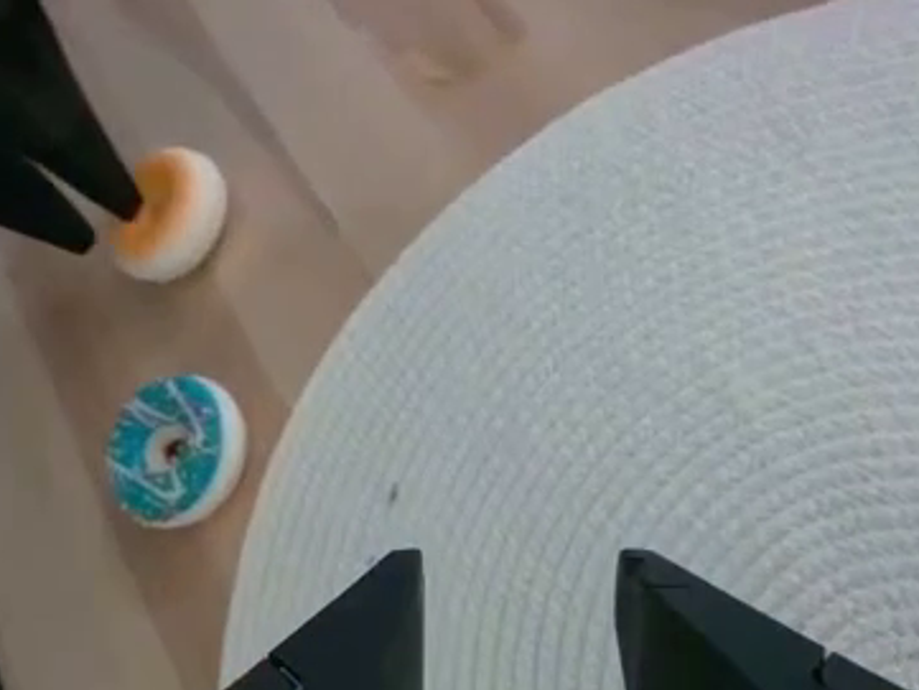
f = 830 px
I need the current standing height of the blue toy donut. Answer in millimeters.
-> 17 millimeters
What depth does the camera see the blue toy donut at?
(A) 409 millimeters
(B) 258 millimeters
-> (B)
